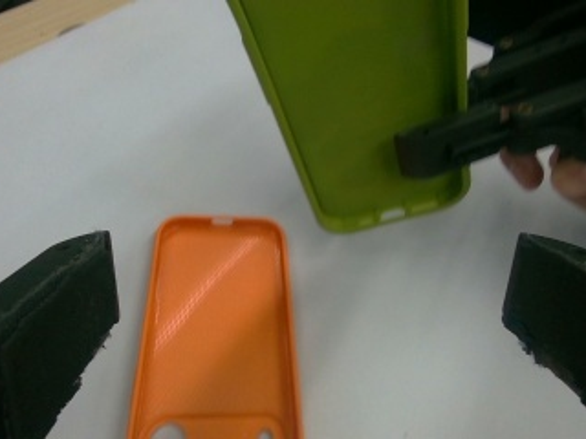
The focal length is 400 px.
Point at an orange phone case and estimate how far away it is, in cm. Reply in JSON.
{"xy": [218, 330], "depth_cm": 20.7}
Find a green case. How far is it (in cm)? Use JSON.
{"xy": [363, 101], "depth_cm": 16.2}
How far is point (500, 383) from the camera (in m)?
0.21
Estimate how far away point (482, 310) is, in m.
0.24
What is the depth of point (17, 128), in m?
0.27
